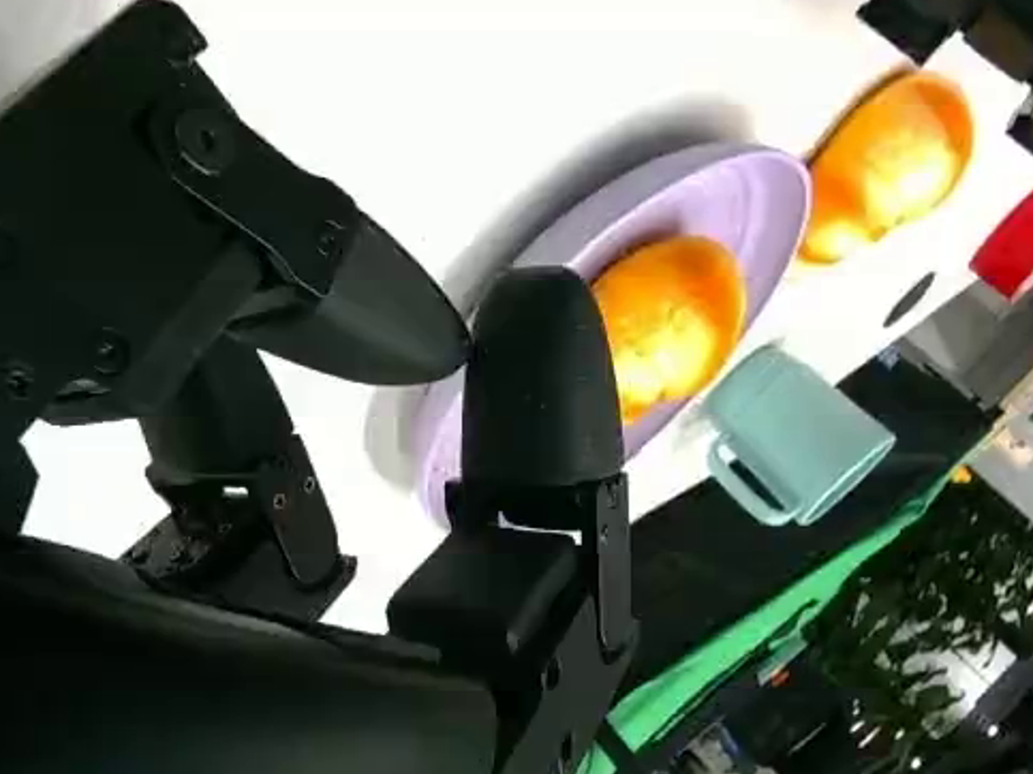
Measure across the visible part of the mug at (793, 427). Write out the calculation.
Actual size ≈ 9.1 cm
Endpoints: (728, 493), (834, 387)
Size in the image = √((834 − 728)² + (493 − 387)²) = 150 px
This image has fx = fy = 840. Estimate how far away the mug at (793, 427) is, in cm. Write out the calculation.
Depth = focal length × actual size / size in the image = 840 × 9.1 / 150 = 51.0 cm
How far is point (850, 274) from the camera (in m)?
0.527
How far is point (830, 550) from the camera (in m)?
1.009
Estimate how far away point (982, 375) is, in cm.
197.5
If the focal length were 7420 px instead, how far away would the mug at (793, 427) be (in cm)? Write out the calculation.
Depth = focal length × actual size / size in the image = 7420 × 9.1 / 150 = 450.1 cm
